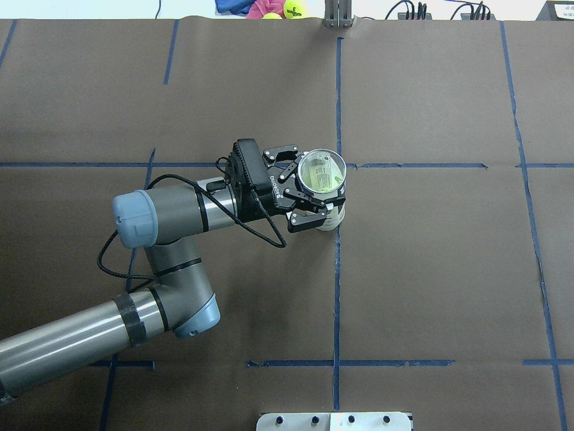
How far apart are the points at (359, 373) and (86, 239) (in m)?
0.594
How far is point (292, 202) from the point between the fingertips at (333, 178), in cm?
9.2
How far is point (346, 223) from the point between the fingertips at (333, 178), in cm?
17.2
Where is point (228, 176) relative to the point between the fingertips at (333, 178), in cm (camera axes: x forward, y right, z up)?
-11.6, -14.4, -0.8
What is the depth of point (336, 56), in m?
1.000
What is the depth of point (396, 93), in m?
0.967
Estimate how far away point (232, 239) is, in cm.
83.4
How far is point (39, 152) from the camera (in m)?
0.898
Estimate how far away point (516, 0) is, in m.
1.206
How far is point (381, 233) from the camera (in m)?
0.848
